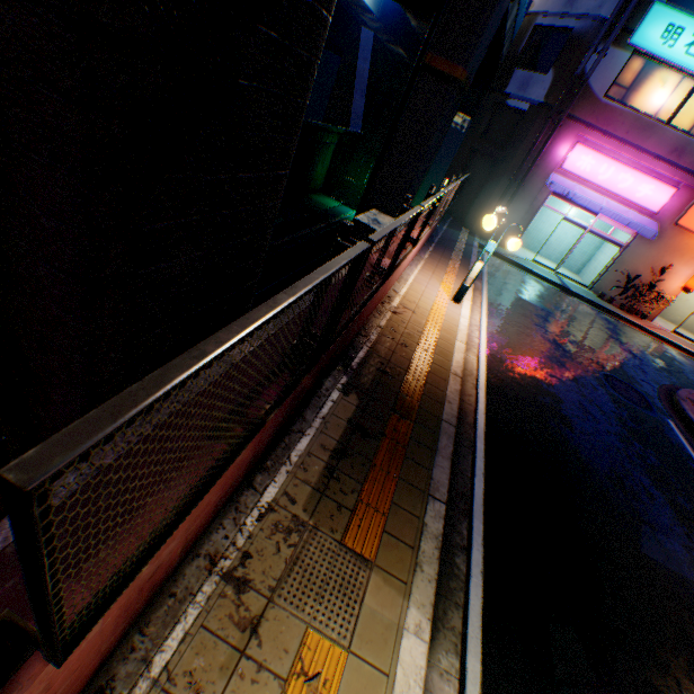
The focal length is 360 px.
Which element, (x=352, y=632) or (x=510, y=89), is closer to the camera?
(x=352, y=632)

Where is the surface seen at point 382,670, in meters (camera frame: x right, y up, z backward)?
(0.26, -2.33, -2.59)

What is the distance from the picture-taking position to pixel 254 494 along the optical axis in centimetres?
323

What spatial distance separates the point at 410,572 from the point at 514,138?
18.9 meters

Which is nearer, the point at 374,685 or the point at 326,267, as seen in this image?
the point at 326,267

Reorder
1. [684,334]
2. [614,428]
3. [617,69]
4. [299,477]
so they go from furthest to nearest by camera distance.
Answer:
[684,334], [617,69], [614,428], [299,477]

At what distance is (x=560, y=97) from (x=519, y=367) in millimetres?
13503

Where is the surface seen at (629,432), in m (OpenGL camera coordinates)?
(6.03, -1.82, -7.66)

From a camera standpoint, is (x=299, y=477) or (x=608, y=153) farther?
(x=608, y=153)

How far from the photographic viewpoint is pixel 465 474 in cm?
476

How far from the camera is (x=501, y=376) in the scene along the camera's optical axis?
24.4 feet

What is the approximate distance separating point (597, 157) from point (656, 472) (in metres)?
14.6

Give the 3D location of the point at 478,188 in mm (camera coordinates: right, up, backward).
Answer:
(6700, 8049, -18317)

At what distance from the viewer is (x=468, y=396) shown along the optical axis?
6.32 meters

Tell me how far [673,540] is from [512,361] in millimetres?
4005

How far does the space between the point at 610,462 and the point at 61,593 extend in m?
7.80

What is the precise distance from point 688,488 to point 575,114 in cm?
1527

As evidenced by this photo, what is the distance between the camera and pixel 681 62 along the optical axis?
13395mm

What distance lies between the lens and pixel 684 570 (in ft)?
16.2

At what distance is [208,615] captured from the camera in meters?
2.46

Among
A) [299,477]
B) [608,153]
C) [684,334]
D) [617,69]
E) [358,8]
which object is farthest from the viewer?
[358,8]

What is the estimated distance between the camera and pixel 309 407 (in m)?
4.32

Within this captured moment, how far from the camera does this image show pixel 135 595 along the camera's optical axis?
6.46ft
